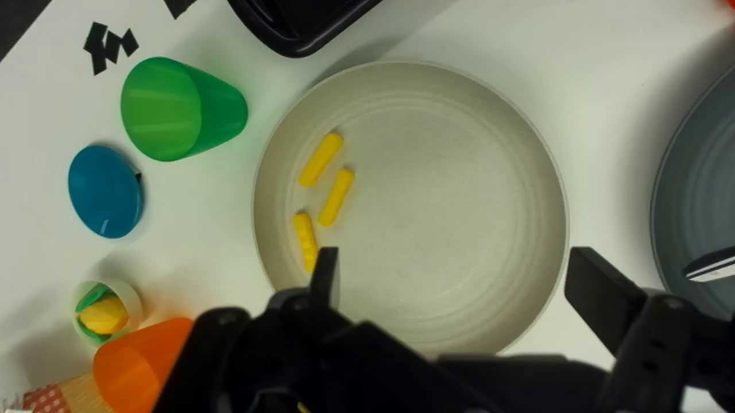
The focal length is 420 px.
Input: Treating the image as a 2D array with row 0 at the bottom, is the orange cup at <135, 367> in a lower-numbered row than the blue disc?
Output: Yes
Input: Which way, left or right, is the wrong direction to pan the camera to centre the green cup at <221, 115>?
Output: Right
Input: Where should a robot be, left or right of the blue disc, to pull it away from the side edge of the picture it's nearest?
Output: Right
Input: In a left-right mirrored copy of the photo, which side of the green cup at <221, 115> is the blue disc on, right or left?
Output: Right
